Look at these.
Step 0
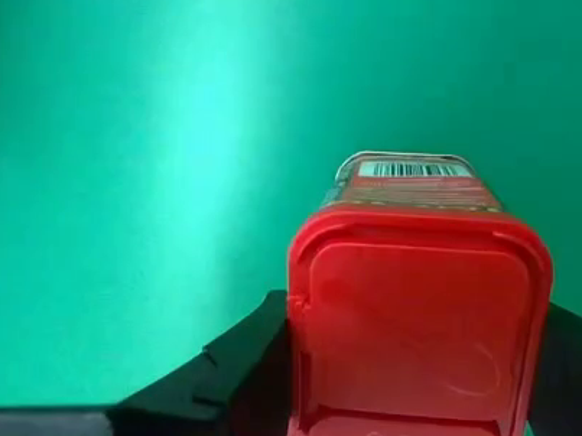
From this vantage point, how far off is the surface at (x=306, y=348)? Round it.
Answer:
8 cm
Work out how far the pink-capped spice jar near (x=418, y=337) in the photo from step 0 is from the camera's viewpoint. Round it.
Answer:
8 cm
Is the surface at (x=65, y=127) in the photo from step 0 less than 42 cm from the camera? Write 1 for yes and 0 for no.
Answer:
1
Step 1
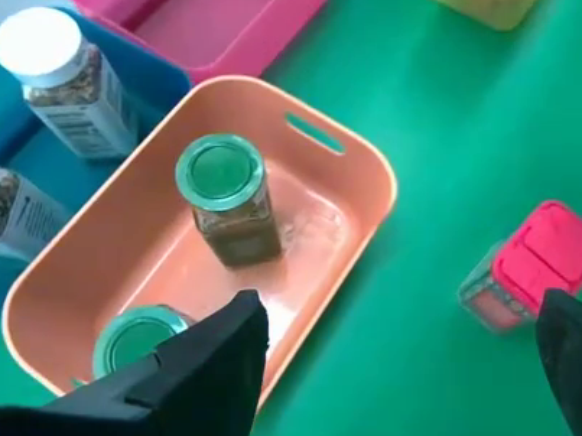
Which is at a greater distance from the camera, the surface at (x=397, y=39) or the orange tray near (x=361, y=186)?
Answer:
the surface at (x=397, y=39)
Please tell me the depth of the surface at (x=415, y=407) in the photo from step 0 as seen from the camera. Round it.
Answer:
8 cm
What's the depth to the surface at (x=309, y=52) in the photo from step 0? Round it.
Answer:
19 cm
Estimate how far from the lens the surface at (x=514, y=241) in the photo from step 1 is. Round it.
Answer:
26 cm
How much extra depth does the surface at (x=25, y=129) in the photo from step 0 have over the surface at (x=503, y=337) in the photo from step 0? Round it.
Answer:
12 cm
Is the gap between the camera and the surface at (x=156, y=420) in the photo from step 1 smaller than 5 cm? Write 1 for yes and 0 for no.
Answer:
0
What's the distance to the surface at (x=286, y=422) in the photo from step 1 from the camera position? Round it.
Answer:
31 cm
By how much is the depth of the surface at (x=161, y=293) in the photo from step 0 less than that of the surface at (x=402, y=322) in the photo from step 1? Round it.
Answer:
12 cm
